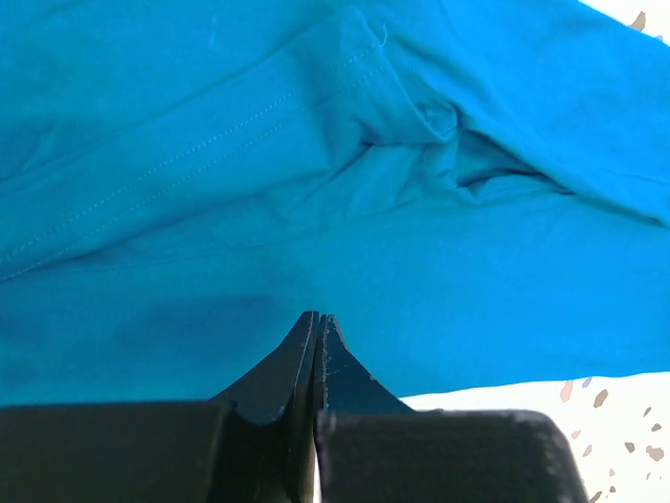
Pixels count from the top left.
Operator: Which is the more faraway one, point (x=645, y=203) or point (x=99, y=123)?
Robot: point (x=645, y=203)
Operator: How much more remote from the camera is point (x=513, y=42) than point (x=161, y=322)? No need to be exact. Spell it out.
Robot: three centimetres
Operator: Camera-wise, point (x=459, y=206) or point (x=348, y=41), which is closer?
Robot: point (x=348, y=41)
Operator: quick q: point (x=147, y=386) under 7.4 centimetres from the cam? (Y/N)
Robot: N
